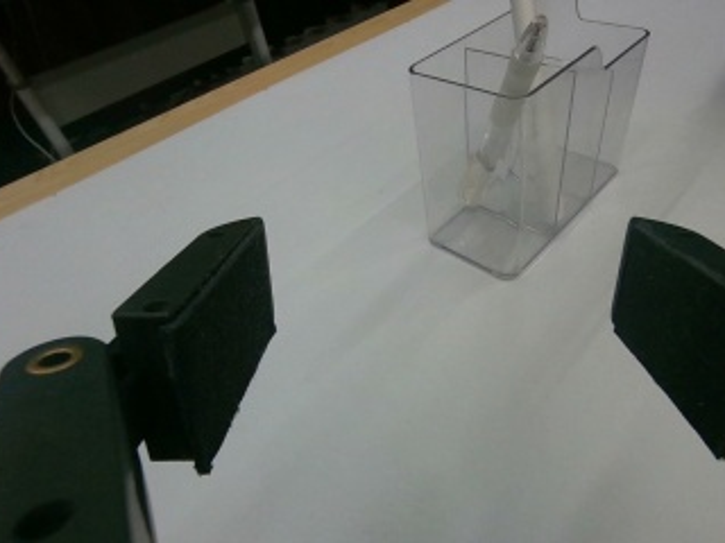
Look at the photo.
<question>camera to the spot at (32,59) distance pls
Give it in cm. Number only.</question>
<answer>154.7</answer>
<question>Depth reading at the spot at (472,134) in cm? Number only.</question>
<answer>21.0</answer>
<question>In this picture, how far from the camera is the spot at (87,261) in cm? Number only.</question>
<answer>33.4</answer>
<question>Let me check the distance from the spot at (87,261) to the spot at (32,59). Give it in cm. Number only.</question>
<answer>157.6</answer>
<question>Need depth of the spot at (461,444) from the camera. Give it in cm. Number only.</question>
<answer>19.6</answer>
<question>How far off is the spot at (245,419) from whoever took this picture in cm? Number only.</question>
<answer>22.4</answer>
